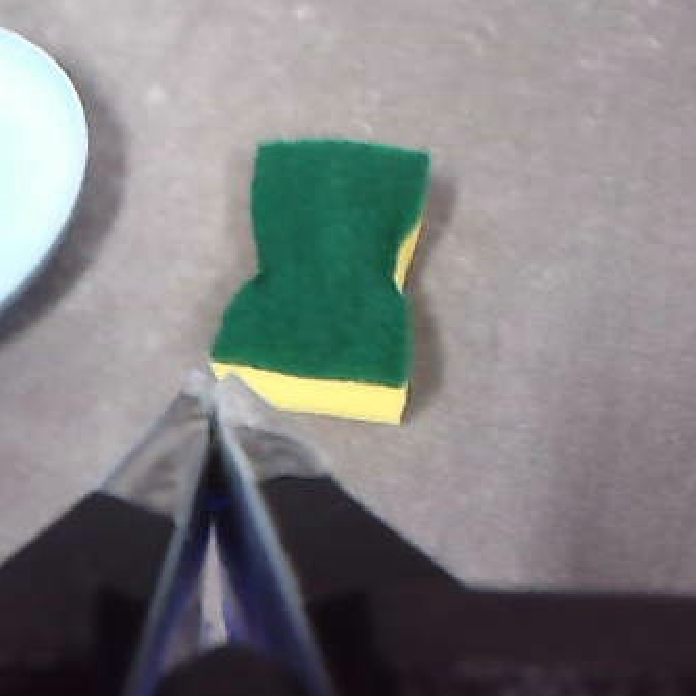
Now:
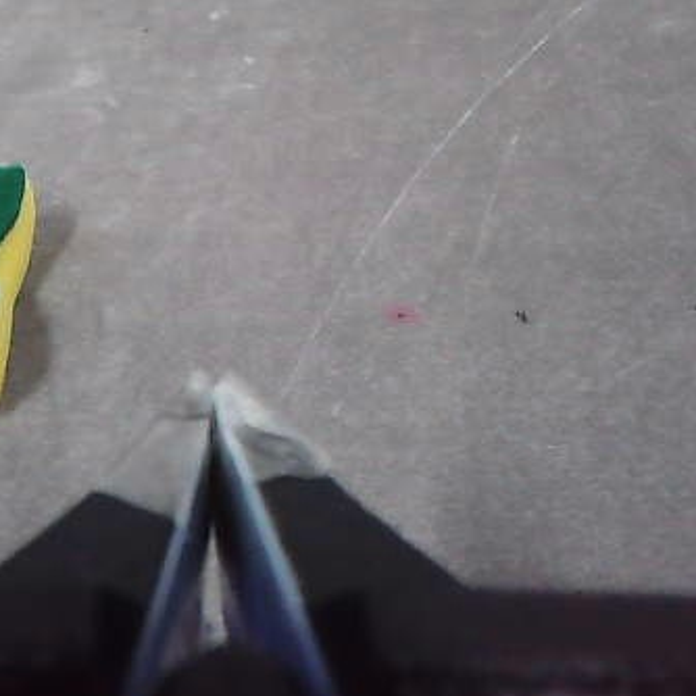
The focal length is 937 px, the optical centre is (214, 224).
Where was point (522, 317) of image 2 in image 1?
out of view
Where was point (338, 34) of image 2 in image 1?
out of view
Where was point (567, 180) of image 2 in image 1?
out of view
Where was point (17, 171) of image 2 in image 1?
[420, 158]
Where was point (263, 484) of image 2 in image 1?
on the gripper
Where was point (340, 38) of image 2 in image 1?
out of view
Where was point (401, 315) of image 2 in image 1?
out of view
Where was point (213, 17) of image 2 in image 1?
out of view
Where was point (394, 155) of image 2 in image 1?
out of view
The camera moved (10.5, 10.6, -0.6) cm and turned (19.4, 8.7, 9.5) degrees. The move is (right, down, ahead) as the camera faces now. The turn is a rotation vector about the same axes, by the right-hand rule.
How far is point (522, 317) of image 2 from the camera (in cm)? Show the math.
Match in image 1: out of view, so can't triangulate
Estimated depth ≈ 29.4 cm
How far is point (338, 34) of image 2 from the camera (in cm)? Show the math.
Match in image 1: out of view, so can't triangulate
Estimated depth ≈ 47.2 cm
